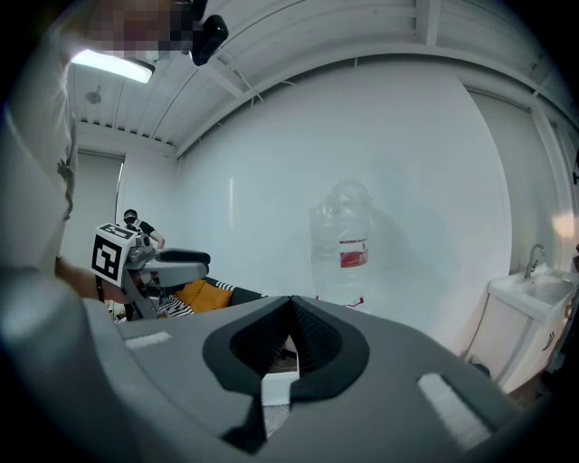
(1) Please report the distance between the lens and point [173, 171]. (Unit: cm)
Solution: 182.6
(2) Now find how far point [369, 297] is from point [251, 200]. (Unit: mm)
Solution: 1180
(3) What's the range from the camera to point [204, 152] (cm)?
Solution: 157.4
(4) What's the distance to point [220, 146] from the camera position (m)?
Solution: 1.415
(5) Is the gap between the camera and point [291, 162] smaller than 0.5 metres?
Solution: No
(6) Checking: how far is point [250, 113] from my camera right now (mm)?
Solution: 1212
